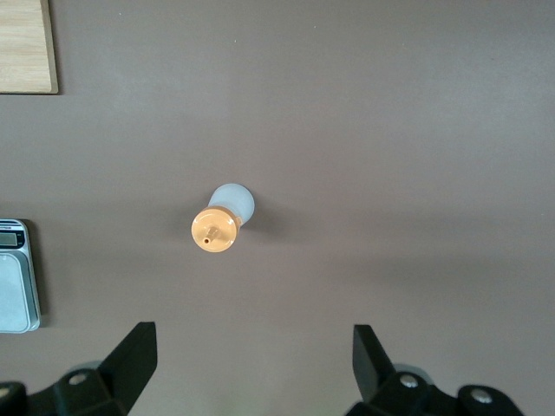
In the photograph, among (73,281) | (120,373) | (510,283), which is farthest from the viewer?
(73,281)

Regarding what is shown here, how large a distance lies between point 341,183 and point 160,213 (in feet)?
0.984

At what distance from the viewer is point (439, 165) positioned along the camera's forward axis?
519 mm

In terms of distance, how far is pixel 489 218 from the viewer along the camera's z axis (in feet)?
1.749

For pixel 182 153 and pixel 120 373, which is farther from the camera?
pixel 182 153

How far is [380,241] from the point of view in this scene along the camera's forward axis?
549 mm

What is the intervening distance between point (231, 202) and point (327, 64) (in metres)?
0.251

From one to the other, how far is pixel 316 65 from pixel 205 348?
0.516m

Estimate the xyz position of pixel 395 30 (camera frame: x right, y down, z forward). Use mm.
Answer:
(167, -259, 482)

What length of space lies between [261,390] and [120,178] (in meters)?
0.457

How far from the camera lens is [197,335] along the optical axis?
0.603 metres

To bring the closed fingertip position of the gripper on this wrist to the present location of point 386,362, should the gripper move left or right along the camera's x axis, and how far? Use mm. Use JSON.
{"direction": "right", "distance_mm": 48}

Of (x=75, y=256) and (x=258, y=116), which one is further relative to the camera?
(x=75, y=256)

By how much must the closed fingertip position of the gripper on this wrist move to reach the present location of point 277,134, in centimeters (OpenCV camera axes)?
(0.7, -17.5, 35.7)

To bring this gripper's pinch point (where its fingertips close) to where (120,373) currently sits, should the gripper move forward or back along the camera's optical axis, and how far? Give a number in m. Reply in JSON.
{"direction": "back", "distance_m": 0.048}

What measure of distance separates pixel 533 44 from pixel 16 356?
101.5 centimetres

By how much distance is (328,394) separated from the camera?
0.617 m

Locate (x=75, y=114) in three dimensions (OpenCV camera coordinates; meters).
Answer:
(-0.324, -0.151, 0.529)

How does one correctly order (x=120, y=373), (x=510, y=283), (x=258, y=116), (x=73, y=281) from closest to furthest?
1. (x=120, y=373)
2. (x=258, y=116)
3. (x=510, y=283)
4. (x=73, y=281)

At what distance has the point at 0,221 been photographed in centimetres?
55.2

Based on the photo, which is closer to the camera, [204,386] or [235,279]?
[235,279]

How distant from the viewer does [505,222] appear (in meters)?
0.533

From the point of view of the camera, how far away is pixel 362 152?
521 millimetres

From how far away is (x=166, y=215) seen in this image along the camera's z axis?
0.557 m

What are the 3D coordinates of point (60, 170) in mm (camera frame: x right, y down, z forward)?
(-362, -65, 549)

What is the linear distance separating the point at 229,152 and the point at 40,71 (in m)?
0.307

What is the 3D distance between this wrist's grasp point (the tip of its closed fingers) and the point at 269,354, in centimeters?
48.5
